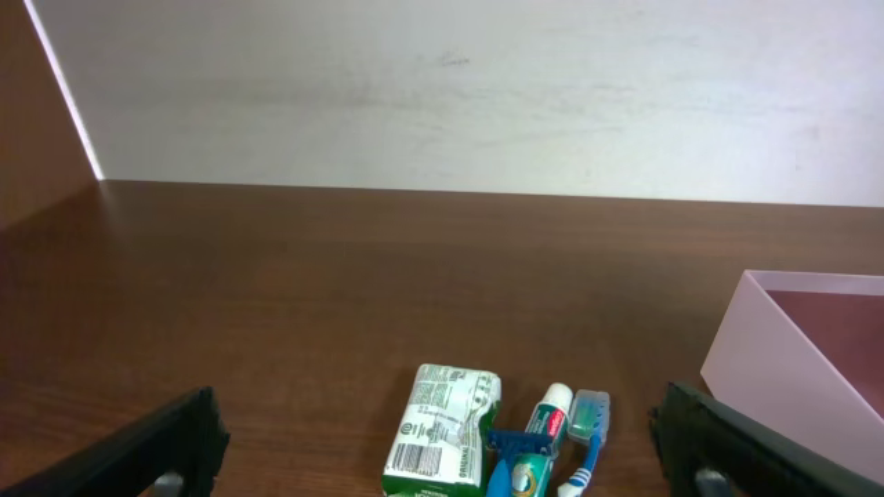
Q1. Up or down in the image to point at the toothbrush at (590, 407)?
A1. down

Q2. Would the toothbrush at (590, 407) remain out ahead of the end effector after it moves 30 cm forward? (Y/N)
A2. N

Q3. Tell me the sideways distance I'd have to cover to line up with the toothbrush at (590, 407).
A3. right 9.5 cm

